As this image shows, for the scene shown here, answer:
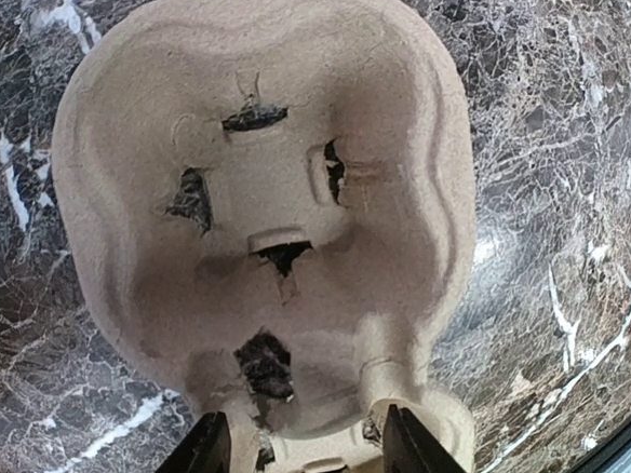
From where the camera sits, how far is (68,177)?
0.243 ft

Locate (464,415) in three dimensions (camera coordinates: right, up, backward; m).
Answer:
(0.049, -0.058, -0.104)

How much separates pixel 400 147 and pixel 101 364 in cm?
13.9

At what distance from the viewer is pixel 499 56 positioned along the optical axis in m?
0.127

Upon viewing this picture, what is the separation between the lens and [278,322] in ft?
0.327

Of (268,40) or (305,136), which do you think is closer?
(268,40)

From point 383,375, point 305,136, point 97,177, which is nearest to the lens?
point 97,177

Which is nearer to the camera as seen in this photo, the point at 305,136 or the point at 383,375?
the point at 383,375

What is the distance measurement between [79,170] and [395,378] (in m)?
0.100

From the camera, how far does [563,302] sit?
156mm

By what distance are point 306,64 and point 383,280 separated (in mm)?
66

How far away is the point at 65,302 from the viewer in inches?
4.82

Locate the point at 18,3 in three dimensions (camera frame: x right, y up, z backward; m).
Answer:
(-0.119, 0.095, -0.095)

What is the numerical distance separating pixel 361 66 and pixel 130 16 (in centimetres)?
6.1

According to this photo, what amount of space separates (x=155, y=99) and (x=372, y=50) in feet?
0.195

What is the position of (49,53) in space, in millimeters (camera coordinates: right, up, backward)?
(-100, 69, -103)

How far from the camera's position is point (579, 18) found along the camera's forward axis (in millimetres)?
129

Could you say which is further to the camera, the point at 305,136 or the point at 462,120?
the point at 305,136

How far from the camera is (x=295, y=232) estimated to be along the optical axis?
0.129 meters

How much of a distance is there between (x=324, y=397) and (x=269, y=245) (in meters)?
0.055

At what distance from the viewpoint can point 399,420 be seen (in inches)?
3.27

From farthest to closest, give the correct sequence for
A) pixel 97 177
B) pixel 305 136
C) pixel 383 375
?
pixel 305 136, pixel 383 375, pixel 97 177

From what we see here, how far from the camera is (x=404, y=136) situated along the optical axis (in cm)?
8.9
